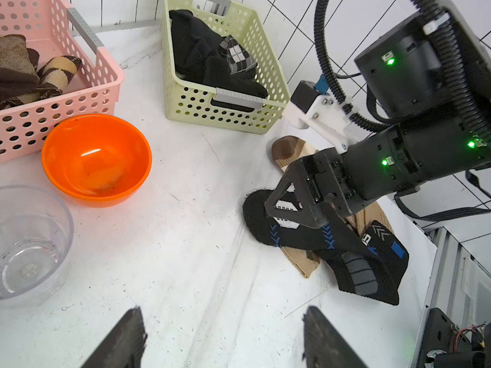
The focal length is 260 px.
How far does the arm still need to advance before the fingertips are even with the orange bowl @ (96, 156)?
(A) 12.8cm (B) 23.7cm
B
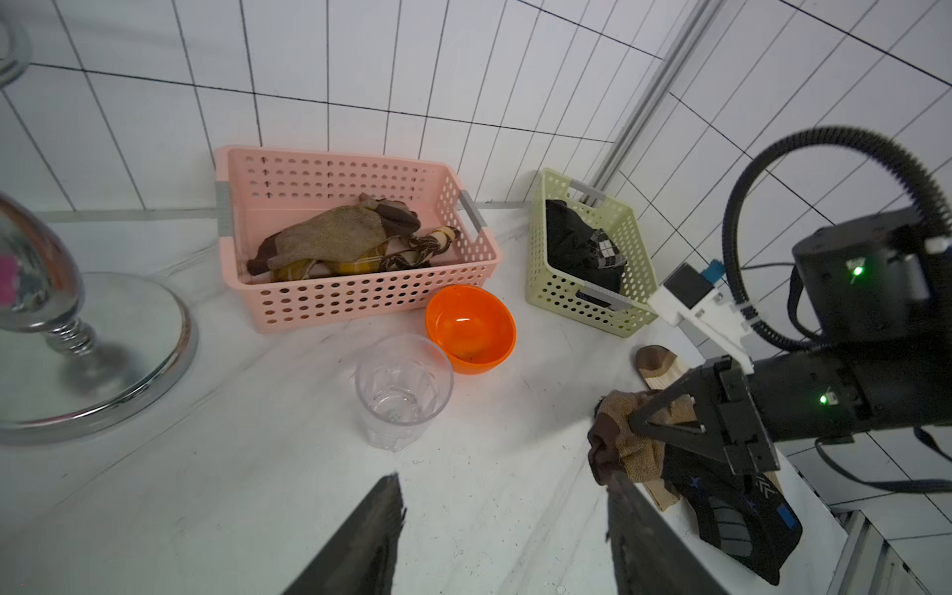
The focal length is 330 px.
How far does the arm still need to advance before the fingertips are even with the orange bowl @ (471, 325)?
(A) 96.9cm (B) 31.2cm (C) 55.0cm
B
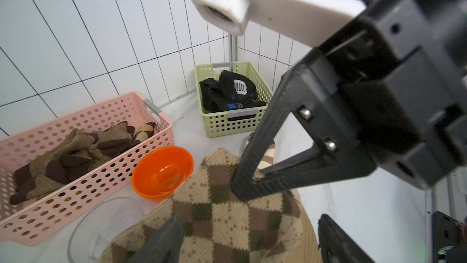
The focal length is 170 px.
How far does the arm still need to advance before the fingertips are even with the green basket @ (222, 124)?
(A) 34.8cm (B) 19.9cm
A
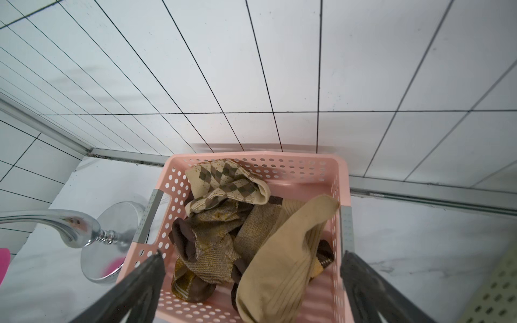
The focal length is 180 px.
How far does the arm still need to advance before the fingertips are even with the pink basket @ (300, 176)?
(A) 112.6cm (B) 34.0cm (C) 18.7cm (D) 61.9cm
C
